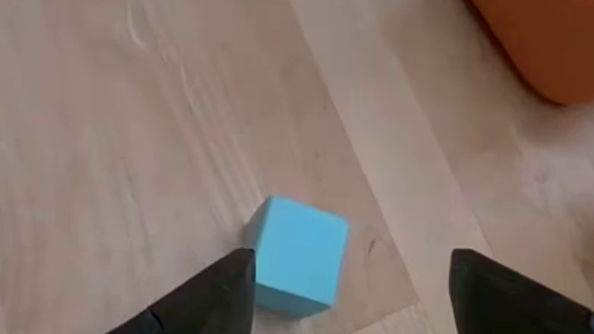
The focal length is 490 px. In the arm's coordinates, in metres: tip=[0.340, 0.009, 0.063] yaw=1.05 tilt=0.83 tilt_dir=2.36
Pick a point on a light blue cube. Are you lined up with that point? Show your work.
Light blue cube: at (299, 255)
Spot straight below the gripper: (294, 307)
Offset right in the picture ≈ 0.000 m
Offset up in the picture ≈ 0.015 m
Picture right, in the arm's axes = (cos(yaw), sin(yaw)) = (cos(1.05), sin(1.05)) = (0.498, 0.867)
Picture up, in the arm's axes = (-sin(yaw), cos(yaw)) = (-0.867, 0.498)
Move = offset right × picture right + offset up × picture up = 0.000 × (0.498, 0.867) + 0.015 × (-0.867, 0.498) = (-0.013, 0.007) m
Target = tip + move = (0.340, 0.009) + (-0.013, 0.007) = (0.327, 0.016) m
Distance to move = √((-0.013)² + 0.007²) = 0.015 m
Lined up (within 0.02 m)? 0.015 < 0.02, so yes
